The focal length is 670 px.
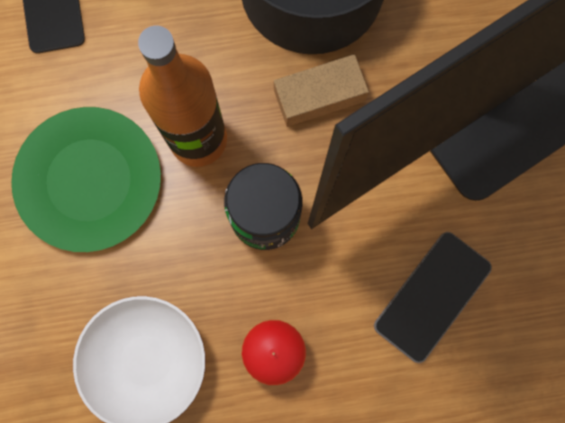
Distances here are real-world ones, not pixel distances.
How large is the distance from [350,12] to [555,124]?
0.308 m

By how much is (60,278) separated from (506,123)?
59.9 cm

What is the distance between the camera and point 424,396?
0.820 m

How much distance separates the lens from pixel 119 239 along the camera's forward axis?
83.5cm

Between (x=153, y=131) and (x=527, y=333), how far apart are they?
1.756ft

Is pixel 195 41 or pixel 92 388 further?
pixel 195 41

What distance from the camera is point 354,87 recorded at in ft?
2.770

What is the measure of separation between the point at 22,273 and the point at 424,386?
51.8 cm

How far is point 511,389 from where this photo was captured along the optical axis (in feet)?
2.697

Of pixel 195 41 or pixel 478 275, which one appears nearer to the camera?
pixel 478 275

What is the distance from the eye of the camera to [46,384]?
82.0 cm

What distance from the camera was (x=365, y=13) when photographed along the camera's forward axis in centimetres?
81.2

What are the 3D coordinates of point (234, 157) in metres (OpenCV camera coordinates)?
(-0.061, -0.069, 0.868)

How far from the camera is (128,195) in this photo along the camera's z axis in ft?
2.802

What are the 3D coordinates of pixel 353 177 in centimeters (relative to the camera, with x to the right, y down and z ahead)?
(5.9, -2.8, 56.3)

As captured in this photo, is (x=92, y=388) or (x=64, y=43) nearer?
(x=92, y=388)

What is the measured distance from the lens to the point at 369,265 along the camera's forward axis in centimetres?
84.6
